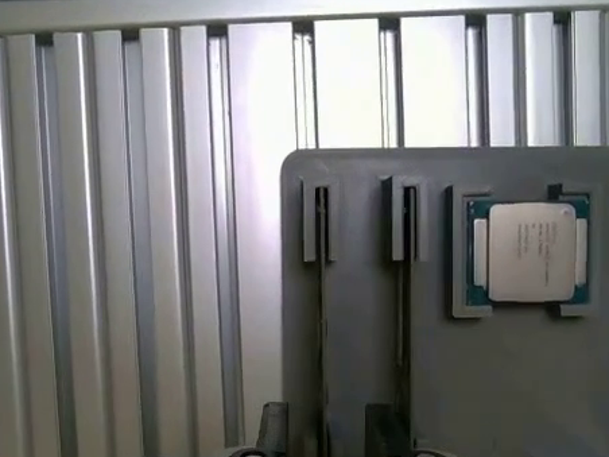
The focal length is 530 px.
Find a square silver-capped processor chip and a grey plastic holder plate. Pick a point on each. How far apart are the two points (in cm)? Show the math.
Square silver-capped processor chip: pixel (532, 235), depth ~ 22.4 cm
Grey plastic holder plate: pixel (523, 382), depth ~ 24.0 cm
Difference in the image plane ~ 6.6 cm
Depth difference = 24.0 - 22.4 = 1.6 cm
Distance = sqrt(difference in the image plane**2 + depth difference**2) = sqrt(6.6**2 + 1.6**2) = 6.8 cm
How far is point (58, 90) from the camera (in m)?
0.24
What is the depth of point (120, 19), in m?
0.24
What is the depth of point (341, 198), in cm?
23.9
